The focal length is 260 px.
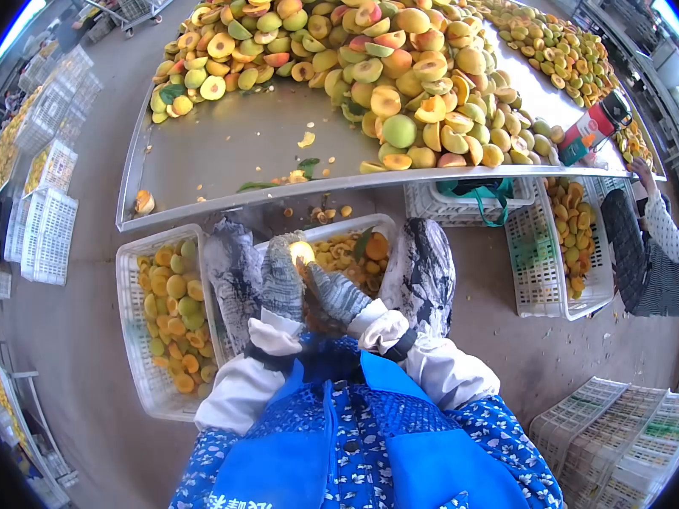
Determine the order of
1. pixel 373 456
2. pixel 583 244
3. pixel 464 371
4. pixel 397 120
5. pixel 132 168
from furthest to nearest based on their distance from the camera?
pixel 583 244 > pixel 132 168 > pixel 397 120 > pixel 464 371 > pixel 373 456

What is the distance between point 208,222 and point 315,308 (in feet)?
2.416

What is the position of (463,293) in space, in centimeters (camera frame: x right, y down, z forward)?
(44.0, 14.2, 85.1)

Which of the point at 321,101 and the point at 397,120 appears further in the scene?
the point at 321,101

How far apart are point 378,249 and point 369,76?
404 millimetres

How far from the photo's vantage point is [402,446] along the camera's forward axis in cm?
16.2

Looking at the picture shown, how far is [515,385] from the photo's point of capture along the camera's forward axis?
0.769 m

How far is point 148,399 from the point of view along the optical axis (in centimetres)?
58.6

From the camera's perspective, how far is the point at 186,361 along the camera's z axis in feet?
2.264

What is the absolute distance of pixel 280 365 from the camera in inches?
13.25

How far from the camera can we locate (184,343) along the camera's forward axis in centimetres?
69.5

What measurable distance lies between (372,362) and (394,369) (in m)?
0.034

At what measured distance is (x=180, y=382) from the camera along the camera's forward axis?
2.217 ft

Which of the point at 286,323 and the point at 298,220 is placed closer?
the point at 286,323

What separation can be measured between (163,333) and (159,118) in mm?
658

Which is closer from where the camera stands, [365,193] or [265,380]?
[265,380]

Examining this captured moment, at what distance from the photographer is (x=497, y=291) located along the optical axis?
84.8 centimetres

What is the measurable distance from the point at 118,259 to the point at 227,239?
555 millimetres

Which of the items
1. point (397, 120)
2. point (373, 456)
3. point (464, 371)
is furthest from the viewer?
point (397, 120)

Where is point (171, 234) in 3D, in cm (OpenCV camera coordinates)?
(-48.9, -5.4, 64.6)

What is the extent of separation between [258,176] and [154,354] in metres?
0.739

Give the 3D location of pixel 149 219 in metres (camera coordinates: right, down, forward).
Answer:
(-0.402, -0.068, 0.440)

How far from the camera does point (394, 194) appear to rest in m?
0.918
